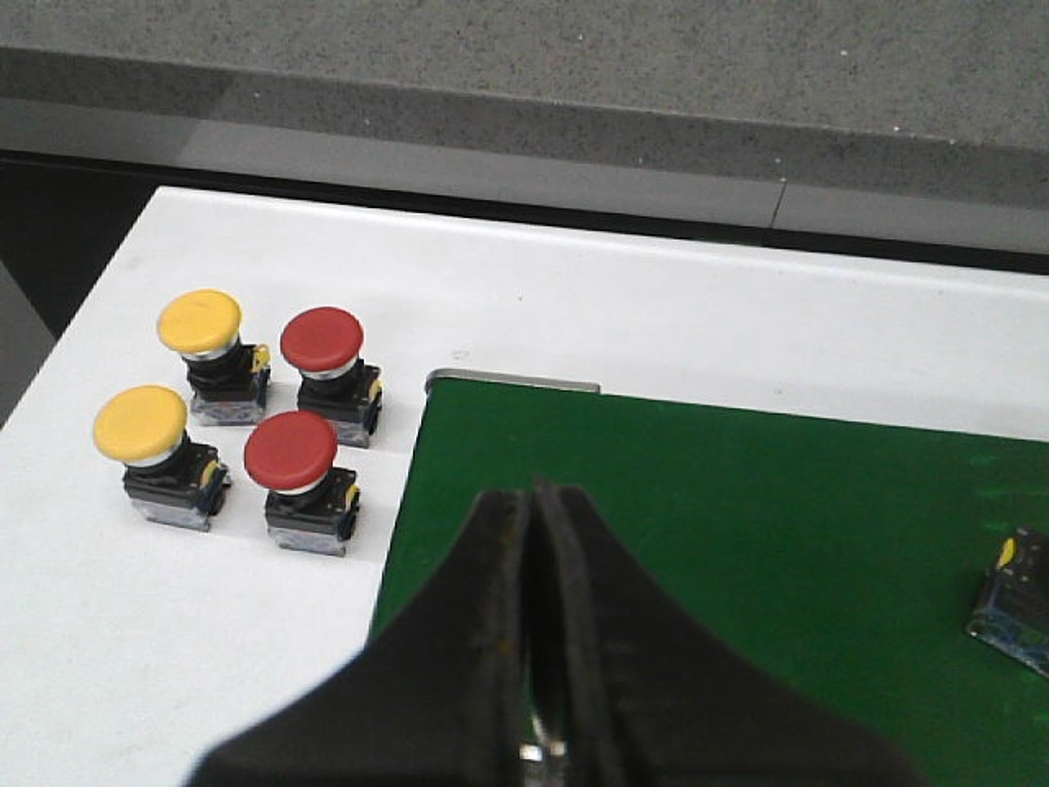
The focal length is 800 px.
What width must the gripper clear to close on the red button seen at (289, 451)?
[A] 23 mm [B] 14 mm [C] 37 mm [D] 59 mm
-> C
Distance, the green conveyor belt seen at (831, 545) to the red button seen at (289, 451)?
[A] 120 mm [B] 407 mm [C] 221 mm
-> C
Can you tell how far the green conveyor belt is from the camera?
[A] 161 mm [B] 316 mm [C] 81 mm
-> B
